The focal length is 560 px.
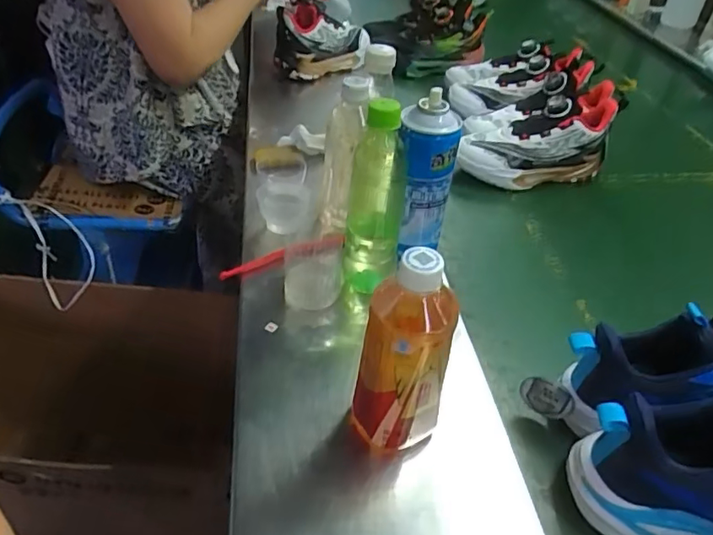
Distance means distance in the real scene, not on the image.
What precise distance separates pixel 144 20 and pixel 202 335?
529 millimetres

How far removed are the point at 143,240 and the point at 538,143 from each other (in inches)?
42.97

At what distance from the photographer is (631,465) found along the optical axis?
425 mm

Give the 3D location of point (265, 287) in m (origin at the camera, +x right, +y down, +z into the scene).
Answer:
(-0.102, 0.022, 0.621)

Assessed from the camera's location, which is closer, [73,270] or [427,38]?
[73,270]

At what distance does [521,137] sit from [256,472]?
61.8cm

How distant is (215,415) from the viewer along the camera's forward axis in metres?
1.132

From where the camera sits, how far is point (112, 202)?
1.019 meters

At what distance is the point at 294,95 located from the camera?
110.0 cm

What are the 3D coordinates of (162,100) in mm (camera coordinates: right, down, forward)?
(-331, -284, 948)

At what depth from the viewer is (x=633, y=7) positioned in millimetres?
1574

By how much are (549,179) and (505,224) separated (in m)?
0.145

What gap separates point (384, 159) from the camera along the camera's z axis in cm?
52.7

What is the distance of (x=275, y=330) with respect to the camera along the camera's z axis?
575 millimetres

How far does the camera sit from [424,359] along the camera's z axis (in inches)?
15.47

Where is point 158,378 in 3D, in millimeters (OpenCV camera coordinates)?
(-383, 214, 1073)

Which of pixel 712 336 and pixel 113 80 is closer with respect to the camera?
pixel 712 336

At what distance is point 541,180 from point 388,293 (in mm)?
540

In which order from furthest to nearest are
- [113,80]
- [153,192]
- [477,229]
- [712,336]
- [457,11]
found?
[457,11], [153,192], [113,80], [477,229], [712,336]

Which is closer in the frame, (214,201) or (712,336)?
(712,336)

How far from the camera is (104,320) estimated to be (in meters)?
1.001

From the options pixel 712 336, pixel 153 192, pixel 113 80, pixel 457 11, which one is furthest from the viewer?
pixel 457 11

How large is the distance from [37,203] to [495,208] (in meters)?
0.756
